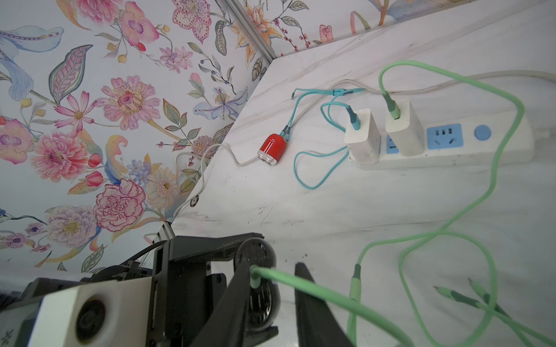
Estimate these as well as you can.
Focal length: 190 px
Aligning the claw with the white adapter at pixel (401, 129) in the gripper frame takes 15.2 cm to the right and 2.2 cm up.
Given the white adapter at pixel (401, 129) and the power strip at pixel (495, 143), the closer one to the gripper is the white adapter.
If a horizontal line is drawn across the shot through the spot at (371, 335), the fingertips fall above it.
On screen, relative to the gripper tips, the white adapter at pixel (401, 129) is higher.
